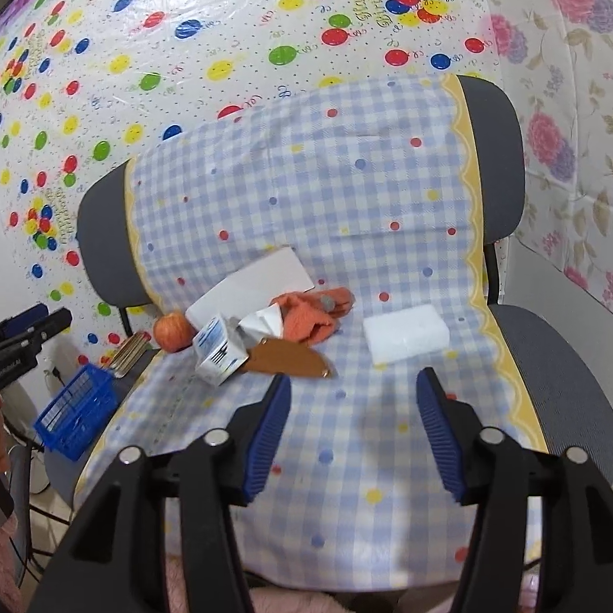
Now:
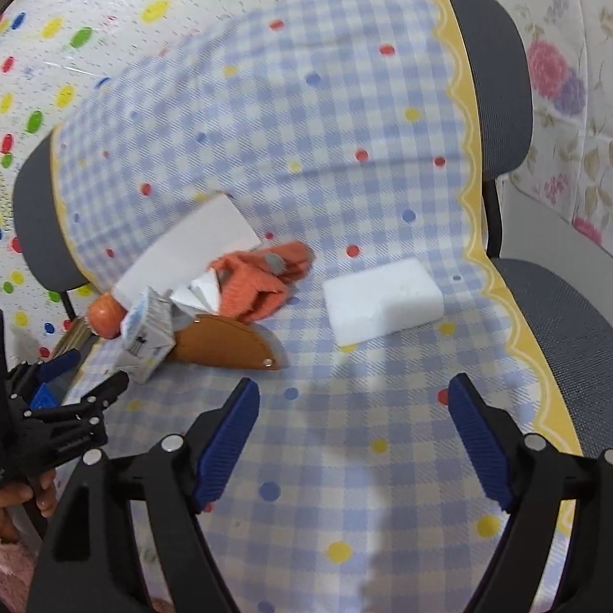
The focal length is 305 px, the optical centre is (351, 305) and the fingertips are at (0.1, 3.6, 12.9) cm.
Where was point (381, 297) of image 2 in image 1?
[405, 331]
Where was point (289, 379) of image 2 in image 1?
[338, 385]
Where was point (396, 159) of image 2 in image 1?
[419, 229]
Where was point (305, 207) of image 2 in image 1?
[350, 262]
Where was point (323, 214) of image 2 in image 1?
[364, 268]
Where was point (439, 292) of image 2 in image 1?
[446, 329]
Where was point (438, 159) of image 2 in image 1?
[450, 229]
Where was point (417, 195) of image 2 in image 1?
[434, 256]
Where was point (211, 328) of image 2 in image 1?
[277, 348]
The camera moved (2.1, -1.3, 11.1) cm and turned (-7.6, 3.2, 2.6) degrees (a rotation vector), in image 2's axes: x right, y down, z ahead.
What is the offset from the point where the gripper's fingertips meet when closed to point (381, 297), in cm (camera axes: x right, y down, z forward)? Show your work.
Same point in image 1: (405, 331)
Lens distortion: small
With the camera's turn undone = (405, 331) rotated by (7.6, -3.2, -2.6) degrees = (388, 288)
Parallax in y = 288 - 297 = -9 px, too small to triangulate
Depth by eye ≈ 26.7 cm
Right of the camera = (x - centre x) · depth / focal length = (381 - 351) · 26.7 / 305 = 2.6 cm
Down from the camera = (y - centre y) · depth / focal length = (297 - 305) · 26.7 / 305 = -0.7 cm
From the fingertips = (right, down, depth) - fingertips = (2.6, -0.7, 26.7) - (0.1, 3.6, 12.9) = (2.5, -4.3, 13.8) cm
If I closed now, would that point be between the fingertips? no
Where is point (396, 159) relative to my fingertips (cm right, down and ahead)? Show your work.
Same point in image 1: (419, 229)
Lens distortion: too large to triangulate
Depth by eye ≈ 29.1 cm
Right of the camera ≈ 4.7 cm
Down from the camera ≈ -15.3 cm
From the fingertips = (right, down, depth) - fingertips = (4.7, -15.3, 29.1) - (0.1, 3.6, 12.9) = (4.6, -18.9, 16.2) cm
If I closed now, would that point be between the fingertips? no
